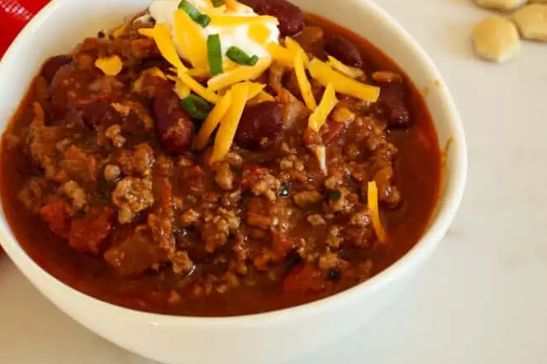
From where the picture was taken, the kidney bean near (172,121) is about 0.395 m away.
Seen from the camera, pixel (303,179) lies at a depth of 0.396 m.
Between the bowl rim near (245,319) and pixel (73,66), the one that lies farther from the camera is pixel (73,66).
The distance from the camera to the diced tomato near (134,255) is 0.382 m.
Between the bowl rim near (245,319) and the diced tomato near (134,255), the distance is 0.040 m.
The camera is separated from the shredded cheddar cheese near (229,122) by 0.396 m.
